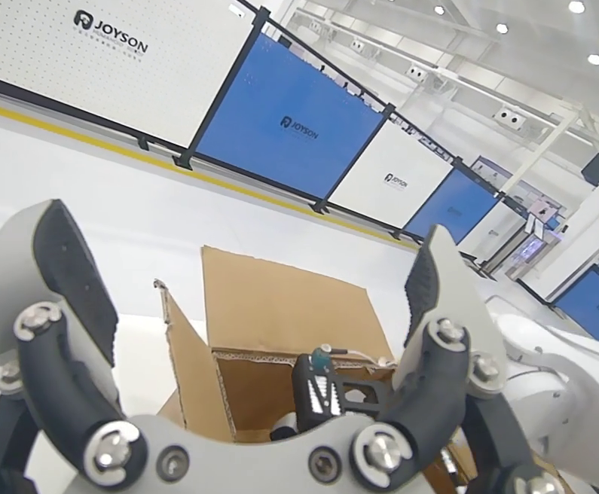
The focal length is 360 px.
**Question:** how far away is the spot at pixel <335, 184> from the camera in this shot
**Answer:** 3.39 metres.

**Question:** Can you tell how far the spot at pixel <474, 47> is from the camera?
**Answer:** 8.35 metres.

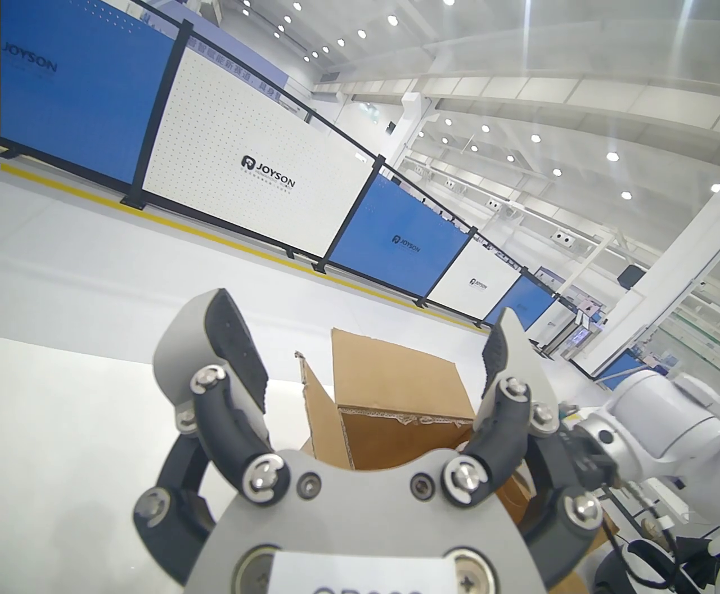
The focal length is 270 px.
**Question:** how far away is the spot at pixel <574, 37> from the camera in this shot
**Answer:** 5.03 metres.

**Question:** Can you tell how far the spot at pixel <543, 143> is from the camera?
**Answer:** 7.27 metres.

